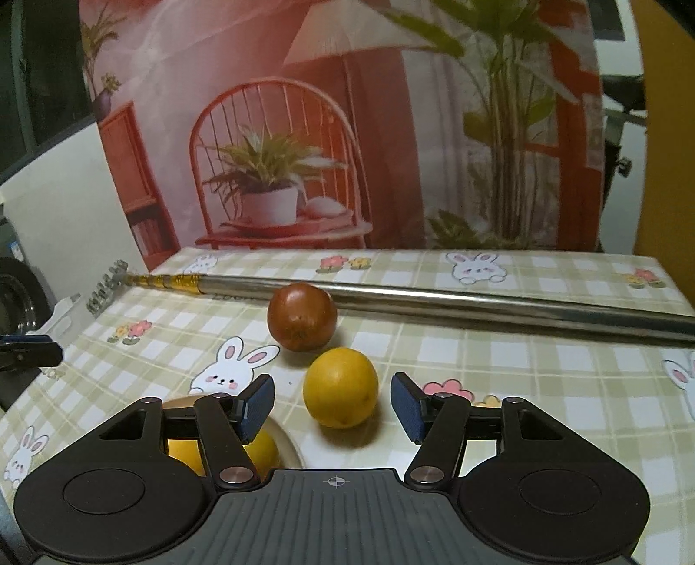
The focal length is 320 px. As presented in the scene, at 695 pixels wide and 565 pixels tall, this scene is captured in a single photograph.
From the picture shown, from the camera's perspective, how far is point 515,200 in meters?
0.52

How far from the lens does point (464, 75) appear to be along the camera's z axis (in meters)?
0.43

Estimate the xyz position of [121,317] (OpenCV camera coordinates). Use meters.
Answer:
(-0.348, 0.020, 0.453)

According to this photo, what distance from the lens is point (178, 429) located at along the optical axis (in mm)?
80

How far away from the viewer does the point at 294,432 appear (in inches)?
9.33

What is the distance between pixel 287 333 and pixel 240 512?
0.808 ft

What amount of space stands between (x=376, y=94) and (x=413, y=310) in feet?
1.39

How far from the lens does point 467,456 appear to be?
0.596 feet

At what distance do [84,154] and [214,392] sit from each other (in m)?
1.33

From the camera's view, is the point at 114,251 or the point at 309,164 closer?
the point at 309,164

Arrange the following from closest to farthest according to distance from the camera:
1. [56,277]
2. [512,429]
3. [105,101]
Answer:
[512,429]
[105,101]
[56,277]

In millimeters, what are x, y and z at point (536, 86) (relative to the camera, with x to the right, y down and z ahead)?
(353, -379, 386)

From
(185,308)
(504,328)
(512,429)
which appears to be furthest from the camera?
(185,308)

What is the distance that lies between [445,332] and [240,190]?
0.58 metres

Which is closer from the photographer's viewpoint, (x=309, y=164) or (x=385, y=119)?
(x=385, y=119)

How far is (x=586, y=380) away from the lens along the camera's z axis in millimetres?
204

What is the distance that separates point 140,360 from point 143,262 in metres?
0.74

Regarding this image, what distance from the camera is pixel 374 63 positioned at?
0.46 metres

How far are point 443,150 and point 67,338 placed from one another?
131.1cm

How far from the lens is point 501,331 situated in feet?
0.91

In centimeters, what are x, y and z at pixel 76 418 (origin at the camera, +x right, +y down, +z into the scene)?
(-30.0, 13.3, 27.4)

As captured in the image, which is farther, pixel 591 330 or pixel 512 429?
pixel 591 330

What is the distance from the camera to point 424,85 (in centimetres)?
46.0
